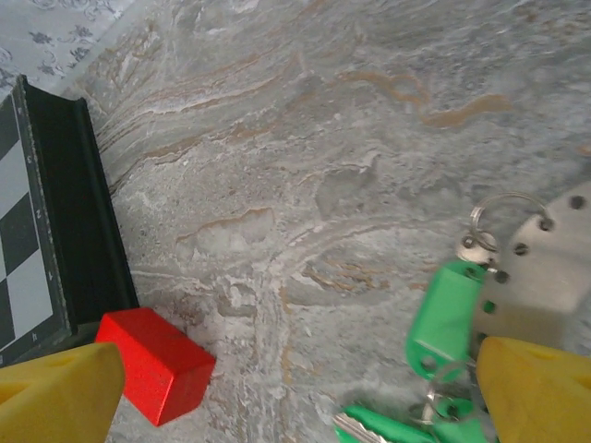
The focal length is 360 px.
(1) To set a cup at the far right of the pair in the image, next to which object should it go, the green tag at pixel (438, 339) or the red block at pixel (169, 369)?
Solution: The green tag
(2) Suppose someone mistakenly exchanged the positions of the green tag at pixel (438, 339) and the red block at pixel (169, 369). Would the red block at pixel (169, 369) end up on the left or right of the green tag at pixel (438, 339) from this camera's view?
Solution: Right
